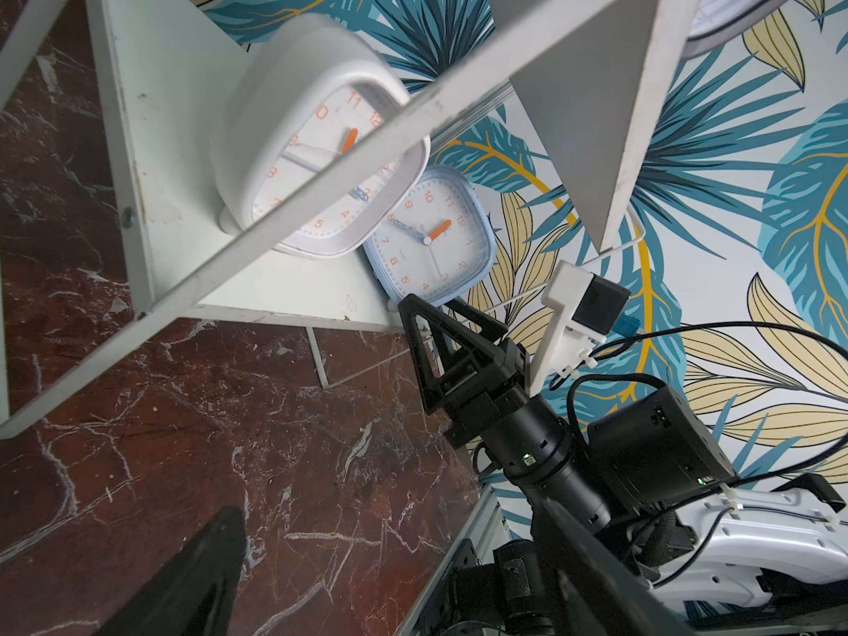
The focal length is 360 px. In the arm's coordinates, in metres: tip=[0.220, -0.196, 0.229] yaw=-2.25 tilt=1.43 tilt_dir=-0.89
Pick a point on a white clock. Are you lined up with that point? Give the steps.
White clock: pixel (317, 91)
Spot straight below the gripper: (22, 625)
Gap right in the image ≈ -0.075 m (as if seen from straight overhead; perspective puts the point's pixel right of the landing spot)
Gap up in the image ≈ 0.108 m
Image right, in the arm's axes = (cos(yaw), sin(yaw)) = (cos(-2.25), sin(-2.25)) = (-0.628, -0.778)
Image up, in the arm's axes = (-sin(yaw), cos(yaw)) = (0.778, -0.628)
Move = gap right * image right + gap up * image up = -0.075 * (-0.628, -0.778) + 0.108 * (0.778, -0.628) = (0.131, -0.009) m
Target = tip + move = (0.220, -0.196) + (0.131, -0.009) = (0.351, -0.205) m
Length of the move = sqrt(0.131^2 + (-0.009)^2) = 0.131 m
Lined up (within 0.02 m)? 0.131 >= 0.02, so no
